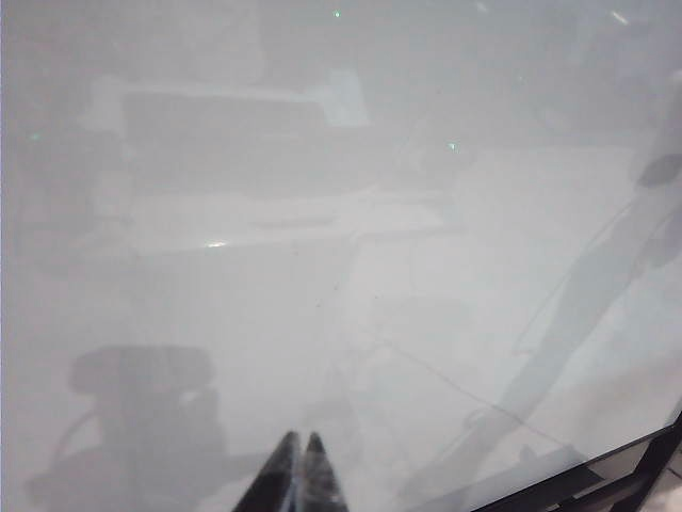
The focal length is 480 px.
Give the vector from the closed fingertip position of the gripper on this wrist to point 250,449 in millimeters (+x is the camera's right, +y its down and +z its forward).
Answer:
(-73, 121, 307)

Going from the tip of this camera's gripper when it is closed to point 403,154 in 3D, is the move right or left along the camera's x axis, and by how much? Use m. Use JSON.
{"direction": "right", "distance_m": 0.046}

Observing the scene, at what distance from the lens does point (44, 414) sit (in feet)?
0.988

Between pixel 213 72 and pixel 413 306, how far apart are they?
9.63 inches

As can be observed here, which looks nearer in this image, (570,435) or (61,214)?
(61,214)

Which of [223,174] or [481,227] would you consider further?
[481,227]

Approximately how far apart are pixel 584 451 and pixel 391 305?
0.541 metres

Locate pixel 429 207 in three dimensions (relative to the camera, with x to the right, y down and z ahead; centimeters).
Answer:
(6.1, -3.8, 36.6)

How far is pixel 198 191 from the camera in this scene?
28.0 cm

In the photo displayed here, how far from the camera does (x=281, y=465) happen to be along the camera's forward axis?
0.086 meters

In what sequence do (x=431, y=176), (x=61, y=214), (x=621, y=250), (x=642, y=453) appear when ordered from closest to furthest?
(x=61, y=214), (x=431, y=176), (x=621, y=250), (x=642, y=453)

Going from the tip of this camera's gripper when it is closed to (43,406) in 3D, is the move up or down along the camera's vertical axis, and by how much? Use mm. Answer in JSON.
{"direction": "down", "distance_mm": 54}

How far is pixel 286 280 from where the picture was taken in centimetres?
33.8

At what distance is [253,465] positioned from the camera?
412 mm

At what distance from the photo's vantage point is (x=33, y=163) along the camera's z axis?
23.6 cm

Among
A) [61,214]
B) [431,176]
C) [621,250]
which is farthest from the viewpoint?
[621,250]

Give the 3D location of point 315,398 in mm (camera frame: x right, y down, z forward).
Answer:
(-29, 119, 409)

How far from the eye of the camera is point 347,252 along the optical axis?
35.1 cm

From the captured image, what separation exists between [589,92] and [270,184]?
27.1 cm

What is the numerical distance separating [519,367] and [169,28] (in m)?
0.469

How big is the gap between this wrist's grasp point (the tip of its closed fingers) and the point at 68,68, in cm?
21.7

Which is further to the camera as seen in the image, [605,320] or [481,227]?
[605,320]

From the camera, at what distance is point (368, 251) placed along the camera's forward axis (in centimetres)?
35.9

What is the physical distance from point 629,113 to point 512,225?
14.1 cm

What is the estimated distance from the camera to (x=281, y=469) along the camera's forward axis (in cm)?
8.4

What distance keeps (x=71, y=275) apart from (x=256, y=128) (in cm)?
13.1

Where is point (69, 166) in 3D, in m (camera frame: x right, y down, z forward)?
(-0.141, -0.045, 0.244)
